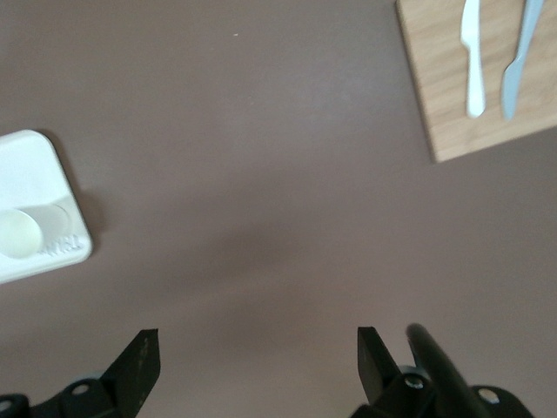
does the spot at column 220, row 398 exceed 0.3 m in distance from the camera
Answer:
Yes.
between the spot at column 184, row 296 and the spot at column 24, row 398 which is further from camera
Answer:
The spot at column 184, row 296.
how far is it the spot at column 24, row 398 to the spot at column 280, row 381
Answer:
0.58 m.
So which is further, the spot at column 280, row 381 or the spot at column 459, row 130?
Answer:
The spot at column 280, row 381.
